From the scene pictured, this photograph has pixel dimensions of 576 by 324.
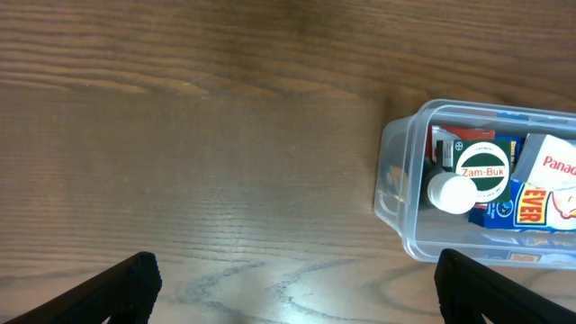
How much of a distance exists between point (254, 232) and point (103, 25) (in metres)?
0.263

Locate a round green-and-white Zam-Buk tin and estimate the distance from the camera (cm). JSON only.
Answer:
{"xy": [481, 171], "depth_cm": 27.1}

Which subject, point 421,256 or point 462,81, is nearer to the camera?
point 421,256

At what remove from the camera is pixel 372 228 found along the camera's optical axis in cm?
33.7

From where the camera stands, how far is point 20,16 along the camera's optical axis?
28.3 cm

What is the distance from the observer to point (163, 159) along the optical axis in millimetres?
306

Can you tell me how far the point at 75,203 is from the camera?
0.985 ft

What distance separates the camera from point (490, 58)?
338 mm

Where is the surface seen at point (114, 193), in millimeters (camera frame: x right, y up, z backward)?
(-184, -33, -304)

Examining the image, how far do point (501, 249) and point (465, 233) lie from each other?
70 millimetres

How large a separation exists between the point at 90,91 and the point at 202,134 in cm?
12.0

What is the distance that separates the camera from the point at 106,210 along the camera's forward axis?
304 mm

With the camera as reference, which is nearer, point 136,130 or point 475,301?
point 475,301

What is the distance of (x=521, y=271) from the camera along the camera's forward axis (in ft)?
1.185

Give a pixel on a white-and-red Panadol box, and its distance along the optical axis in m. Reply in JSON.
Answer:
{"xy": [558, 166], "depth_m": 0.290}

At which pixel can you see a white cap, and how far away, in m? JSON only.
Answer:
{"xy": [449, 191], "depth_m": 0.219}

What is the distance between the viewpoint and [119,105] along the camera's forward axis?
0.978ft

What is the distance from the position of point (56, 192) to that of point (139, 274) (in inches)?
11.41

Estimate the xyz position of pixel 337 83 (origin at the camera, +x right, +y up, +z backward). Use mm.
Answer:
(51, 87, -321)

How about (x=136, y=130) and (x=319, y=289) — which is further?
(x=319, y=289)
